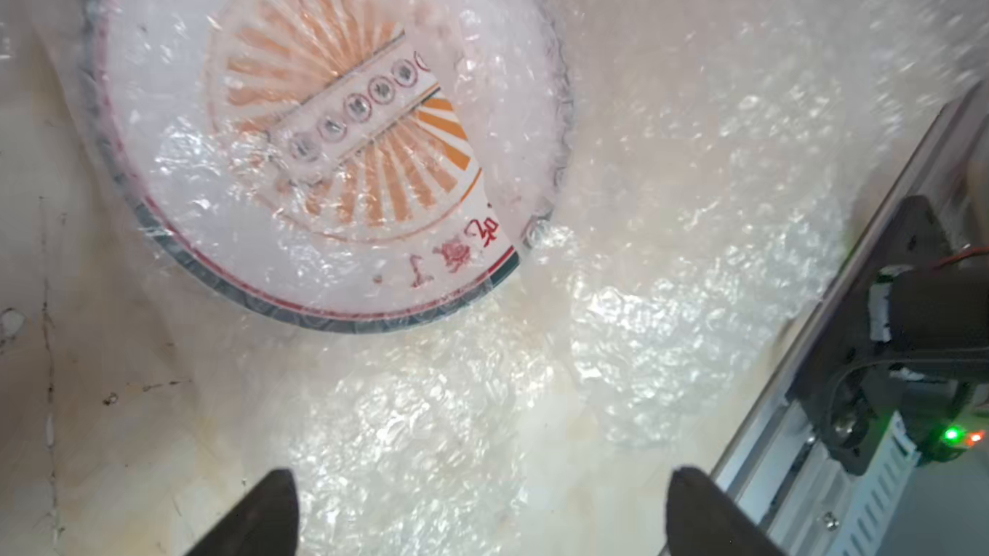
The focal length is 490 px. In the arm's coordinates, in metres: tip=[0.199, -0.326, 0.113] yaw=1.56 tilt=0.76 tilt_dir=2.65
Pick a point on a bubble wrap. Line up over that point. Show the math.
Bubble wrap: at (683, 150)
Where the gripper would land: (371, 410)
Gap right in the picture: about 0.165 m
Gap up in the picture: about 0.118 m
Picture right, in the arm's axes = (cos(yaw), sin(yaw)) = (cos(1.56), sin(1.56)) = (0.011, 1.000)
Picture up, in the arm's axes = (-sin(yaw), cos(yaw)) = (-1.000, 0.011)
Move = gap right * picture right + gap up * picture up = 0.165 * (0.011, 1.000) + 0.118 * (-1.000, 0.011) = (-0.116, 0.166) m
New position = tip + move = (0.199, -0.326) + (-0.116, 0.166) = (0.083, -0.160) m
Length of the move = sqrt((-0.116)^2 + 0.166^2) = 0.203 m
Lined up before moving (within 0.02 m)? 0.203 >= 0.02, so no
